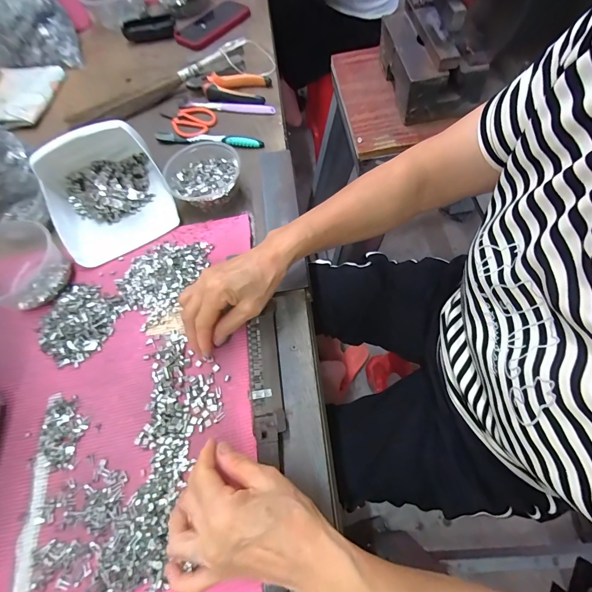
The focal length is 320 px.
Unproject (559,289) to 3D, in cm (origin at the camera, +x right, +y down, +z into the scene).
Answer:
(18.7, -0.5, 21.0)

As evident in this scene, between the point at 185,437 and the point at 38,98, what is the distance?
707mm

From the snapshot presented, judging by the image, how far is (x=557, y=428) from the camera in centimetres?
20.5

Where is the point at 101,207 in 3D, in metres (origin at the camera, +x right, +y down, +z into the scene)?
(-0.276, -0.129, 0.498)

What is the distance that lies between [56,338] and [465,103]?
694 mm

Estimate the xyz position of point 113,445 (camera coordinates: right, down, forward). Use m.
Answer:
(-0.187, 0.156, 0.364)

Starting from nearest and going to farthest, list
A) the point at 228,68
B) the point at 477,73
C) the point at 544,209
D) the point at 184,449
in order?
the point at 544,209, the point at 184,449, the point at 477,73, the point at 228,68

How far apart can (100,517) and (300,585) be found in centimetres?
21.4

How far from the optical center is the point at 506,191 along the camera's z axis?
0.273 m

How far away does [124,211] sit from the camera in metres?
0.499

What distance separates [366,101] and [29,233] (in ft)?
1.953

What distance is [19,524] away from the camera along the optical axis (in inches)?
13.73

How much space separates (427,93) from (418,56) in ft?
0.240

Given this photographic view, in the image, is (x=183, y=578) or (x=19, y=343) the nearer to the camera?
(x=183, y=578)

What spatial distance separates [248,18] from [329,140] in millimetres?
306

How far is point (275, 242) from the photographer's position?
35.2cm

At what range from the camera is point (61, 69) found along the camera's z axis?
0.705 m

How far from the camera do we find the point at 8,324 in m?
0.448

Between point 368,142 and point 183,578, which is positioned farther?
point 368,142

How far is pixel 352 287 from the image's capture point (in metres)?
0.571

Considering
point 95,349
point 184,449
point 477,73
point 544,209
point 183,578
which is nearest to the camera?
point 544,209

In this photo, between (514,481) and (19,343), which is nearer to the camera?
(514,481)

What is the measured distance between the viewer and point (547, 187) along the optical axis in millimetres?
220
